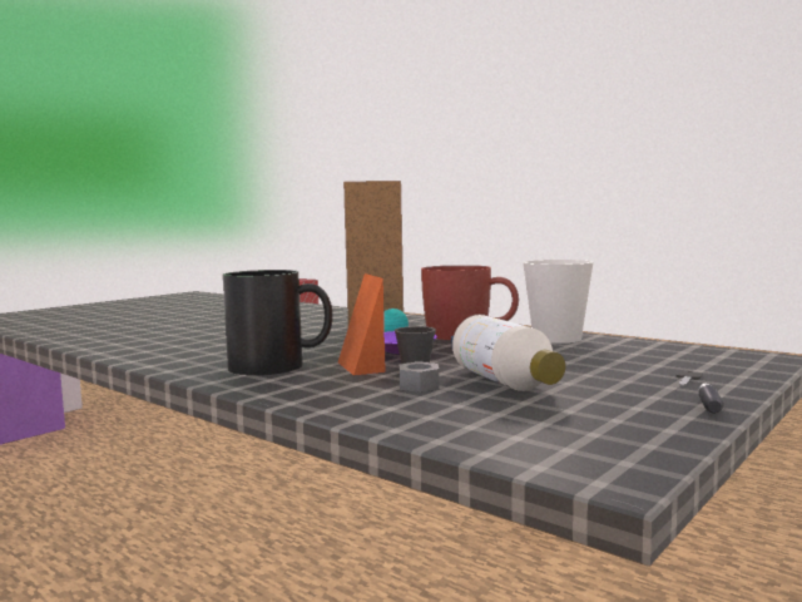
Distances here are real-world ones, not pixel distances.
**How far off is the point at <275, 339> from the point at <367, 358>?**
10.3 cm.

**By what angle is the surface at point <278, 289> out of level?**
90°.

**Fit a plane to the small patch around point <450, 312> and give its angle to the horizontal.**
84°.

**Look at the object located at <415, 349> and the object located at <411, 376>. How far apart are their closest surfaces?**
4.9 cm.

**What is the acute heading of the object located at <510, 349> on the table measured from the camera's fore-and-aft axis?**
23°.

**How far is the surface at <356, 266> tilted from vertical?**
0°.

